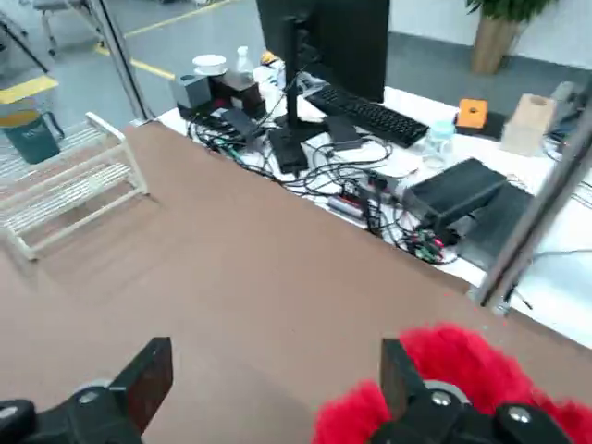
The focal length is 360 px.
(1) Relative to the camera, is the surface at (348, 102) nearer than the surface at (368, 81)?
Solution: No
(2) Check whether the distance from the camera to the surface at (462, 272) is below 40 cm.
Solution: No
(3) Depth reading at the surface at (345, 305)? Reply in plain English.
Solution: Depth: 71.1 cm.
